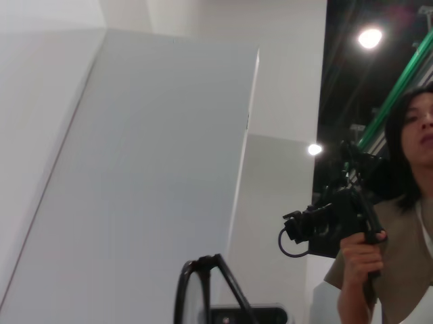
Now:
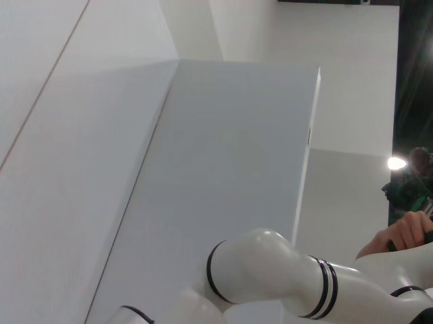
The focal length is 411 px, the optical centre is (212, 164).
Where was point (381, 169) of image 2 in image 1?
[306, 155]
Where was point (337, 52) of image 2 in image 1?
[267, 36]
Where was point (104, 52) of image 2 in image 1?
[17, 10]
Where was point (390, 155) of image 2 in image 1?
[314, 142]
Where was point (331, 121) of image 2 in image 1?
[261, 106]
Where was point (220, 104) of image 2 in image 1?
[153, 82]
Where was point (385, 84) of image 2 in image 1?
[312, 71]
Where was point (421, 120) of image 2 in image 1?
[338, 109]
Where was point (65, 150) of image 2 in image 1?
out of view
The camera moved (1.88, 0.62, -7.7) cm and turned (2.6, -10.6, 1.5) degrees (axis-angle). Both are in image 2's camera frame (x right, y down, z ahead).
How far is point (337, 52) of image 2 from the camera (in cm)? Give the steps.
Match in image 1: (267, 36)
Lens distortion: small
Without the rotation = (267, 36) rotated by (-2.6, 10.6, -1.5) degrees = (343, 49)
Parallax in x = 343 - 337 = 6 px, too small to triangulate
Depth by eye ≈ 234.8 cm
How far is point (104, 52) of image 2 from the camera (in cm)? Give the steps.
Match in image 1: (17, 10)
Lens distortion: small
Without the rotation = (17, 10) rotated by (-2.6, 10.6, -1.5) degrees = (102, 44)
Parallax in y = 44 - 52 = -8 px, too small to triangulate
Depth by eye ≈ 85.9 cm
